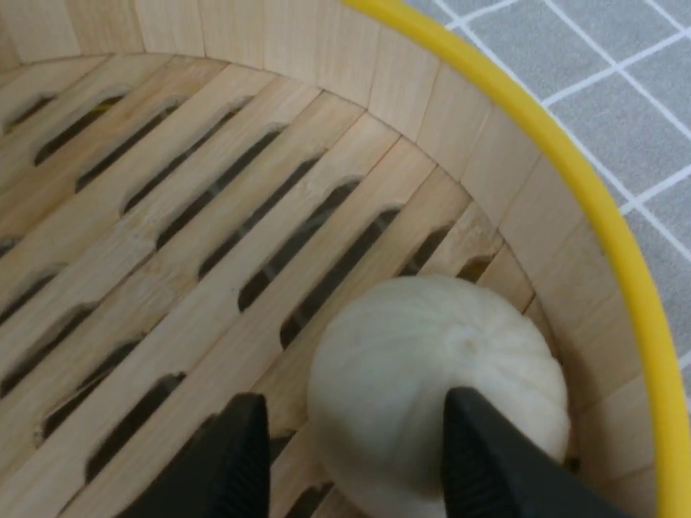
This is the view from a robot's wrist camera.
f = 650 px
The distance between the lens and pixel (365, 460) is 12.4 cm.
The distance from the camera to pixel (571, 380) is 15.2 cm.
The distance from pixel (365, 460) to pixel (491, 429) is 3.4 cm.
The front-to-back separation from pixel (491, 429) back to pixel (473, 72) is 6.2 cm.
